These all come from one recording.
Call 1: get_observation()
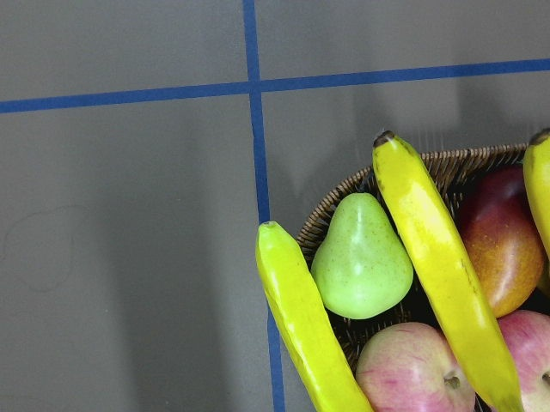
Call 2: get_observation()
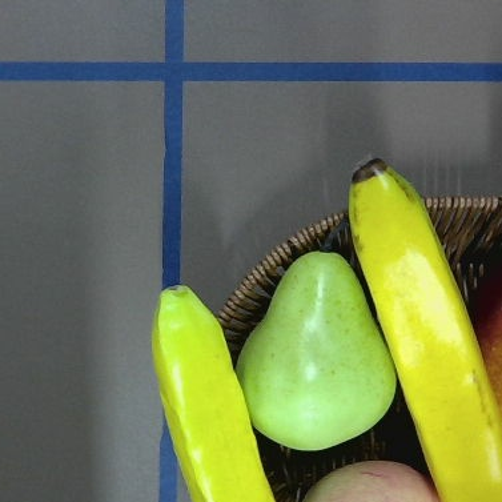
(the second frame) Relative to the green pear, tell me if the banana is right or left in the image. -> right
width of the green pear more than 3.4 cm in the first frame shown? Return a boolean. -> True
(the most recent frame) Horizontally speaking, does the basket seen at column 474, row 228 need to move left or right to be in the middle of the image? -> left
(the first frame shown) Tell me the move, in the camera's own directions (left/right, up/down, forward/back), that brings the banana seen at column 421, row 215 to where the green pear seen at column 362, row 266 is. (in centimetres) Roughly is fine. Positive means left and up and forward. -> [+4, -4, +0]
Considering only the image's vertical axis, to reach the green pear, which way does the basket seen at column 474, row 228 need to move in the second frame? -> down
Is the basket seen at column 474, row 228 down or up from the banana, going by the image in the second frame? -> up
